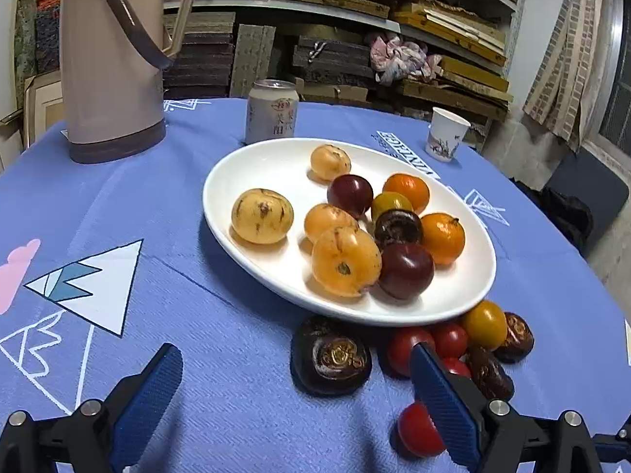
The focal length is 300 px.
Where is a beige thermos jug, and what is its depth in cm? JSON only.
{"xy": [116, 56], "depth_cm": 23.8}
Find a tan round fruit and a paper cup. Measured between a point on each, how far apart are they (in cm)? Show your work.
Tan round fruit: pixel (261, 216), depth ≈ 19.1 cm
Paper cup: pixel (447, 128), depth ≈ 42.1 cm
Difference in the image plane ≈ 33.9 cm
Depth difference = 42.1 - 19.1 = 23.0 cm
Total distance = sqrt(difference in the image plane^2 + depth difference^2) = sqrt(33.9^2 + 23.0^2) = 41.0 cm
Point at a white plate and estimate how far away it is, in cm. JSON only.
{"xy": [277, 165], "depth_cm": 30.3}
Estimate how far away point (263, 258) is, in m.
0.211
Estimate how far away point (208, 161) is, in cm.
32.9
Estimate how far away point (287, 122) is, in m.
0.346
